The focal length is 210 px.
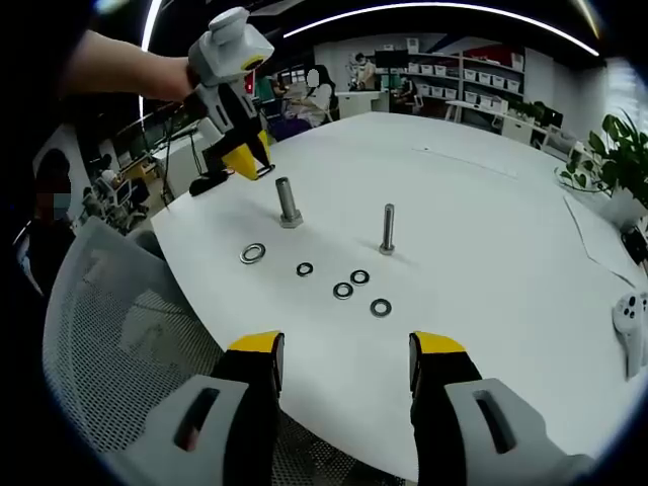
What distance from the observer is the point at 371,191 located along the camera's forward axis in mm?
345

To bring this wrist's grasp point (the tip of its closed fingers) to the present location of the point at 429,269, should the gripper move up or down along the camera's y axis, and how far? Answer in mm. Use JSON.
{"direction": "up", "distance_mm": 25}

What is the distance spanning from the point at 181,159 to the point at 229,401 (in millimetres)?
2372

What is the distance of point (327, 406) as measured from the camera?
0.125 metres

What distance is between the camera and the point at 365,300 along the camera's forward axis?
0.196 metres

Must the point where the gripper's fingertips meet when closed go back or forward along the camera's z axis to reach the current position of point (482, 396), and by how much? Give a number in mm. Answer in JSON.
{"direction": "back", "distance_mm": 81}

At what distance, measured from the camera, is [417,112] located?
150.67 inches

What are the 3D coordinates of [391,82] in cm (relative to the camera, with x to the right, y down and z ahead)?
(102.3, -303.6, 315.7)

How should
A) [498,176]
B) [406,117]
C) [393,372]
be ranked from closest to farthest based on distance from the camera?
[393,372]
[498,176]
[406,117]

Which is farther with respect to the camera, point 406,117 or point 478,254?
point 406,117

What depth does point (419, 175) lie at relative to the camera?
37.9 cm

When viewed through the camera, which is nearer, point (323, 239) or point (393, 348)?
point (393, 348)

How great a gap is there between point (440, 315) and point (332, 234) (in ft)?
0.533

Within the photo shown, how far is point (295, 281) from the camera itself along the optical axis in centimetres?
22.1

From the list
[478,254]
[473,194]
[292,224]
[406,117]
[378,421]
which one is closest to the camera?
[378,421]

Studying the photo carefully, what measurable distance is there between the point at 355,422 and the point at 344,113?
3.892 meters

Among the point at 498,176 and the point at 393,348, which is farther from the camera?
the point at 498,176

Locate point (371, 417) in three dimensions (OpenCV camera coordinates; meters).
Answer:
(0.024, 0.129, 0.115)

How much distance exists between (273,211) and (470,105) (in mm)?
3106

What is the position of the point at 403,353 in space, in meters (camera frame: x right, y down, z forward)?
(0.054, 0.092, 0.152)

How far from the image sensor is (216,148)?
188 millimetres

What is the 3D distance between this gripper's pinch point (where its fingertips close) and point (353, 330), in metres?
0.051

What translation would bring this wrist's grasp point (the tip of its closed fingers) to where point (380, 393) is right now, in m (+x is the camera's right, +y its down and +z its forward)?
(0.021, 0.059, 0.002)

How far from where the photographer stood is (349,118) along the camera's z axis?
901 mm

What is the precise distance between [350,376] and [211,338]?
0.144 m

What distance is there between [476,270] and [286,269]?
21.6cm

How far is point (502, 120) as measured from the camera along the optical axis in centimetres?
172.3
